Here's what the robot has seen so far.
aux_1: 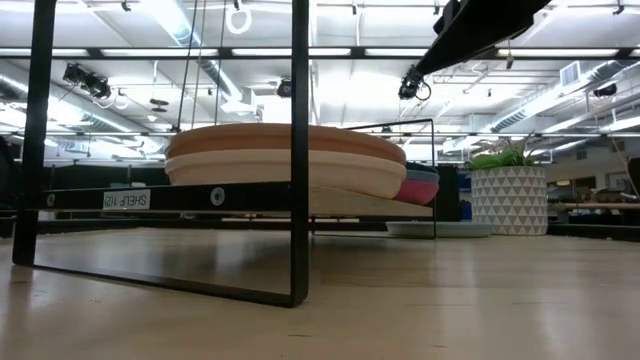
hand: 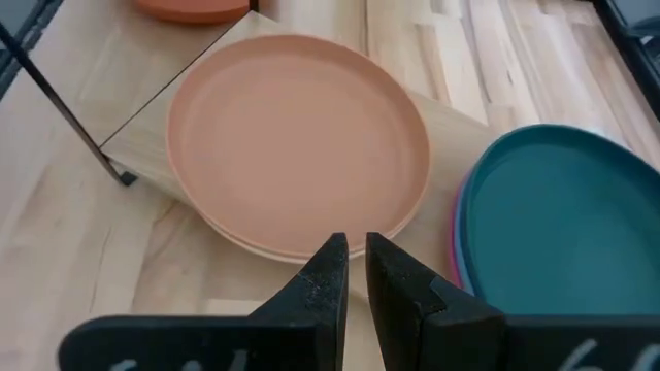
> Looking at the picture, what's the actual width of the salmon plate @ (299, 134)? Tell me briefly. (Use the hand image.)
Roughly 18.3 cm.
